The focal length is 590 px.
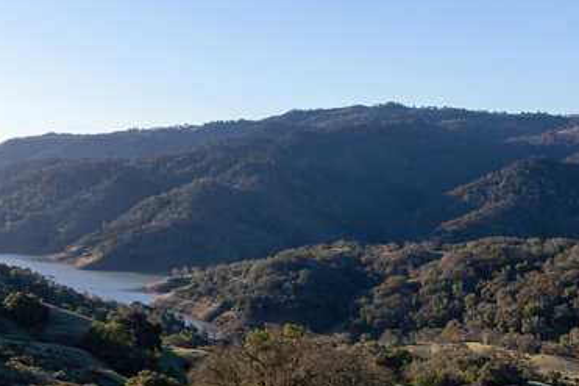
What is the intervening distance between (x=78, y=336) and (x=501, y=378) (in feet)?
178

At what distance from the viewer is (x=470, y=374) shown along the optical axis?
7458 cm

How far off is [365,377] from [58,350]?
48640mm

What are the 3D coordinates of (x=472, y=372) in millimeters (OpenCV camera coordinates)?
(22853, 23036, 74797)

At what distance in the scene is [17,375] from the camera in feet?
166

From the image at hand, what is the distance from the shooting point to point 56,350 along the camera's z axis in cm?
6596

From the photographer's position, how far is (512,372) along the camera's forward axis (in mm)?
73391

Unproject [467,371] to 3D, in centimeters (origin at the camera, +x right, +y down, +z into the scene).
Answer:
(2275, 2334, 7640)

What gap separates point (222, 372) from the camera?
27335 millimetres

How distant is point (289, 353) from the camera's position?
26.4 meters

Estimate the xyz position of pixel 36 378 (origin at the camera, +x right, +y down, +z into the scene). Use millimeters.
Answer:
(-23666, 17457, 51769)

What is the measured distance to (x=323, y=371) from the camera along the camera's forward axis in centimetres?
2534

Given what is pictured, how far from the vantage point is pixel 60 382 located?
5365cm

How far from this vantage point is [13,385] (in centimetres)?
4757
